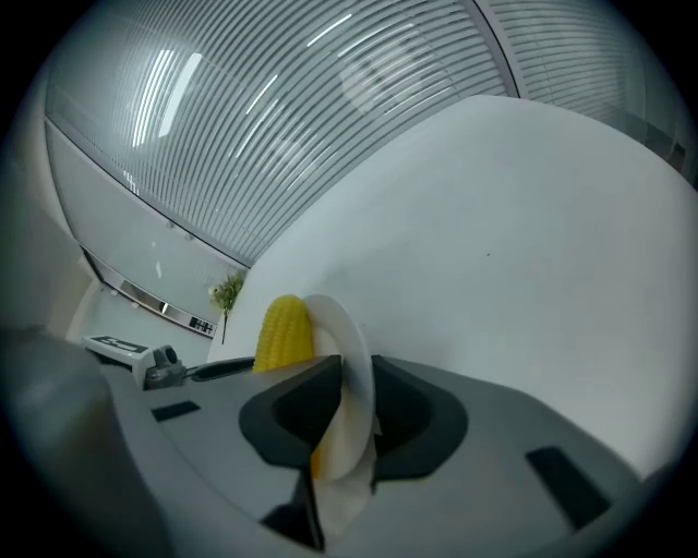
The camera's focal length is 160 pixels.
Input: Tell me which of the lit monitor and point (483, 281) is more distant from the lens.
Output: There isn't a lit monitor in this view.
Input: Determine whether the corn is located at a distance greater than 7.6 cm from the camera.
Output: yes
